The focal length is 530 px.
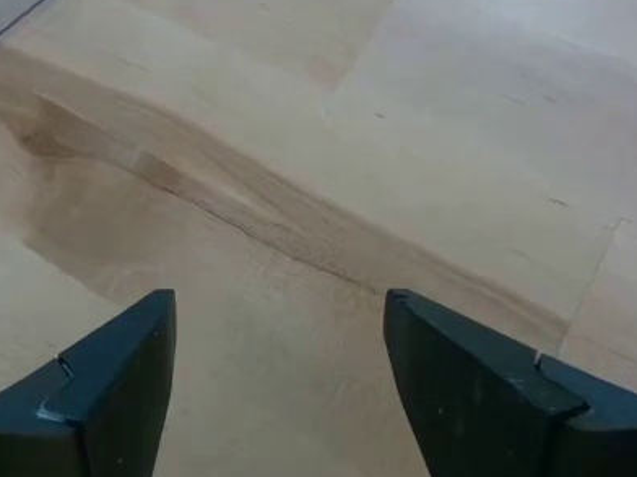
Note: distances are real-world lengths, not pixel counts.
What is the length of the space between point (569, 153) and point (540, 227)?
0.076 ft

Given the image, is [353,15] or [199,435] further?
[353,15]

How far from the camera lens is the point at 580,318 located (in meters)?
0.139

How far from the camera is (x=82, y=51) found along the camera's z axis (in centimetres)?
17.2

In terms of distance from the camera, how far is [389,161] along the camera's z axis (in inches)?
6.05

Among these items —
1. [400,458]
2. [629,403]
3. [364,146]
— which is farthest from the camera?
[364,146]

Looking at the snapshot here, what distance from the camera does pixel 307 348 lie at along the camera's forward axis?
0.139 meters

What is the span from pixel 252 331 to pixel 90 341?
0.220 ft

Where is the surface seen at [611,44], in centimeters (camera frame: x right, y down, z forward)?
(8.2, -5.5, 16.1)

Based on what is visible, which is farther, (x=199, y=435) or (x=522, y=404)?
(x=199, y=435)

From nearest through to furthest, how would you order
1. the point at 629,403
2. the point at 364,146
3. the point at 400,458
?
the point at 629,403 → the point at 400,458 → the point at 364,146

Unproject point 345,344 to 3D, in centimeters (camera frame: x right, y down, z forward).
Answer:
(0.6, 2.7, 13.9)

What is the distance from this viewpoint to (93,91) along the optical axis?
0.166m

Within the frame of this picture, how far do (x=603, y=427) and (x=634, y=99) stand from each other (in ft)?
0.408

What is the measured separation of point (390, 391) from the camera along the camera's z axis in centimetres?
13.5

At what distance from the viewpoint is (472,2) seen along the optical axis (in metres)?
0.168

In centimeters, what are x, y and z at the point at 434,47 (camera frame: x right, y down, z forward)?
(3.4, -5.7, 16.4)

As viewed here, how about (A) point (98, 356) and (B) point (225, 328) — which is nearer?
(A) point (98, 356)

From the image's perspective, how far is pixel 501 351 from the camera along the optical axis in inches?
3.17

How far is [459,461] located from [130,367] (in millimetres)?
51

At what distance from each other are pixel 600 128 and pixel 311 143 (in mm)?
78

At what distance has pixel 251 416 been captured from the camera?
13.4cm
